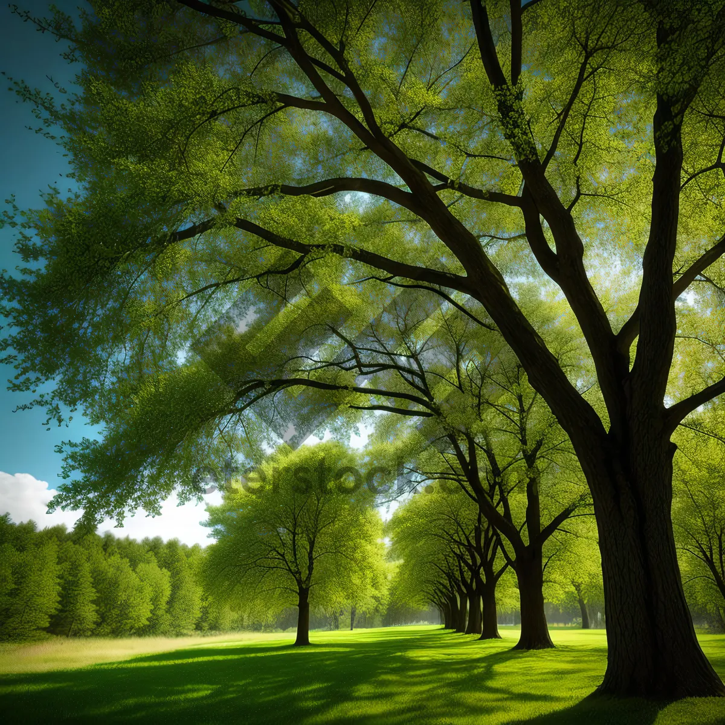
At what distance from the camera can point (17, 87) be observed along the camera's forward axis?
6.56 meters

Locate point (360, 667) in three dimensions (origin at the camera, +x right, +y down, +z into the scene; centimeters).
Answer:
(-5, 772, 1148)

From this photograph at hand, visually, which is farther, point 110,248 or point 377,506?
point 377,506

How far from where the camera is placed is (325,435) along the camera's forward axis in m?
13.7

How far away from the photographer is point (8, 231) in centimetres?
727

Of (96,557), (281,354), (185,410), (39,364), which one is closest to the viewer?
(39,364)

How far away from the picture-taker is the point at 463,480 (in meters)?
16.8

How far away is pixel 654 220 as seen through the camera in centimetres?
672

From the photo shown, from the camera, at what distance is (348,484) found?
23.1 metres

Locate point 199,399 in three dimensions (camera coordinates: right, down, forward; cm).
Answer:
(-334, 75, 931)

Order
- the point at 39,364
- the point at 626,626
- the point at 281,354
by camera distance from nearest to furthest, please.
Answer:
the point at 626,626, the point at 39,364, the point at 281,354

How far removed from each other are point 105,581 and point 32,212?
5276 centimetres

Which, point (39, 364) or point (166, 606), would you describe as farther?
point (166, 606)

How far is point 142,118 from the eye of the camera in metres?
6.62

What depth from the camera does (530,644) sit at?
14.9 m

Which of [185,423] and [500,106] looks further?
[185,423]

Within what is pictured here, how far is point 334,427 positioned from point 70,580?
43.5 m

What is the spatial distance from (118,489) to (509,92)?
32.5 feet

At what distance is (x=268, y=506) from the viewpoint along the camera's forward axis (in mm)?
24062

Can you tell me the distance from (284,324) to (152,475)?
15.1 feet

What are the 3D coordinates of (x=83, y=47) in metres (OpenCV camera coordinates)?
(-4.46, -5.04, 7.25)

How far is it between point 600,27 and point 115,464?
11038 millimetres

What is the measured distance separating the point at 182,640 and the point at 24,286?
39.2m
